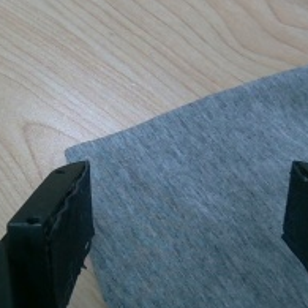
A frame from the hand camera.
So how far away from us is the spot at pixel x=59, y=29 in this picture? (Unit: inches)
Around 6.7 in
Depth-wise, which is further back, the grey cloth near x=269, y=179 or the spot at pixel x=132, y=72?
The spot at pixel x=132, y=72
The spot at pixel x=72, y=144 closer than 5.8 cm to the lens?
No
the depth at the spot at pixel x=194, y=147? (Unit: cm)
Around 12.8 cm
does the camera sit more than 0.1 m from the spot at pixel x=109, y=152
Yes
